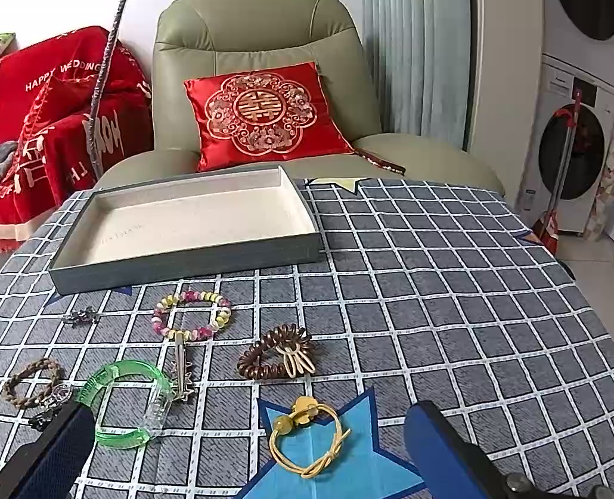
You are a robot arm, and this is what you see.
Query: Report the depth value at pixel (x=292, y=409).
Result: Approx. 9.5 in
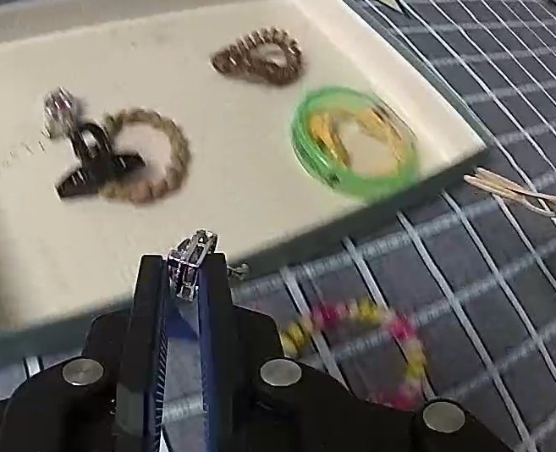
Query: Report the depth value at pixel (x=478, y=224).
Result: Approx. 11.7 in
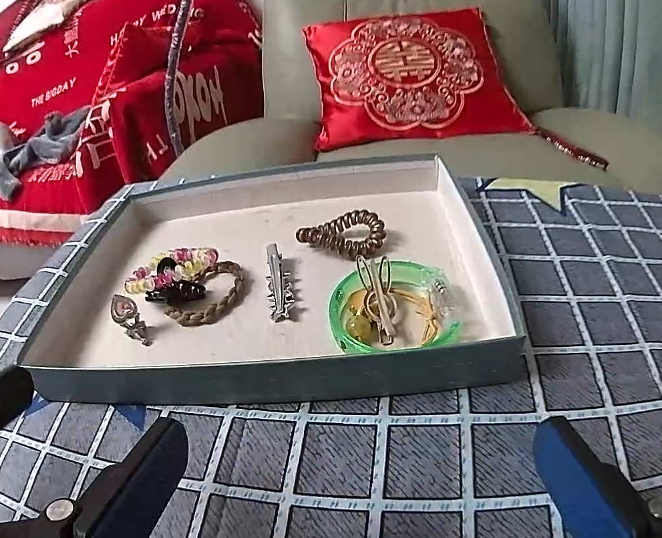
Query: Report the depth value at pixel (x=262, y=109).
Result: Approx. 51.1 in
